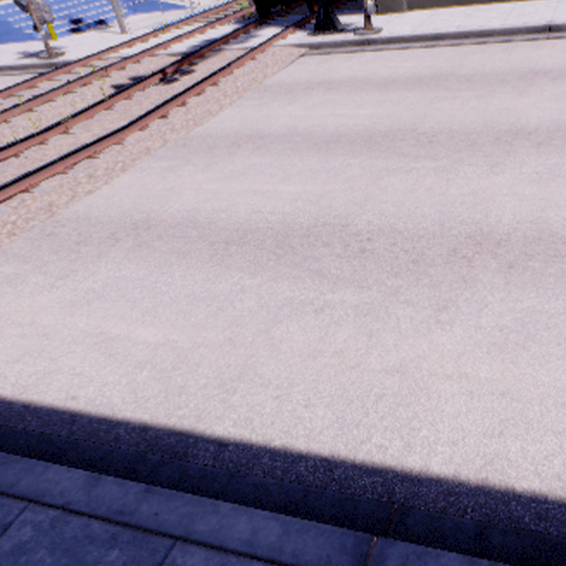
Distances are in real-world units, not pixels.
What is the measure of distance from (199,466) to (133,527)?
2.37ft

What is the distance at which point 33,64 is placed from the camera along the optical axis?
2260cm

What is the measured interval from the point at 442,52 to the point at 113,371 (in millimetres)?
12981

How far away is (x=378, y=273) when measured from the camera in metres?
6.30

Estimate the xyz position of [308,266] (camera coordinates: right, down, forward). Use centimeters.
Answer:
(34, -16, 676)

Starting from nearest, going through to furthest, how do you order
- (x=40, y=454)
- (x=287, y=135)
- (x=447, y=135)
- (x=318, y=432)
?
(x=318, y=432)
(x=40, y=454)
(x=447, y=135)
(x=287, y=135)

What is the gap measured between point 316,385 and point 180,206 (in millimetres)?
5074

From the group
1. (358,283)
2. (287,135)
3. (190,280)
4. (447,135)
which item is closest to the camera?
(358,283)

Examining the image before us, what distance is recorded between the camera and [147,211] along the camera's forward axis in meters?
9.21

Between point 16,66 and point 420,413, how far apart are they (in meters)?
23.1

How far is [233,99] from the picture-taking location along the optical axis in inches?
561

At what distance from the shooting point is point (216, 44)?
767 inches

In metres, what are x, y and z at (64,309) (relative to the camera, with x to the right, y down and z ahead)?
(-2.53, 0.38, 7.01)

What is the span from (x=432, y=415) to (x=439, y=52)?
13.2 metres

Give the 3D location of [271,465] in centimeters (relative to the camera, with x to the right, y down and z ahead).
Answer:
(-7, 143, 421)

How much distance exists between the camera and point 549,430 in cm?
386

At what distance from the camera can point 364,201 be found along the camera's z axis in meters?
8.05

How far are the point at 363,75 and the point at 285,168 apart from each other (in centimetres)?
592

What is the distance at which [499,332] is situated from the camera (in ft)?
16.3

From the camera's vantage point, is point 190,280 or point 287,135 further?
point 287,135

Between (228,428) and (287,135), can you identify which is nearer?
(228,428)

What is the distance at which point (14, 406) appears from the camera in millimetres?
5566

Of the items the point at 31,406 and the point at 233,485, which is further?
the point at 31,406
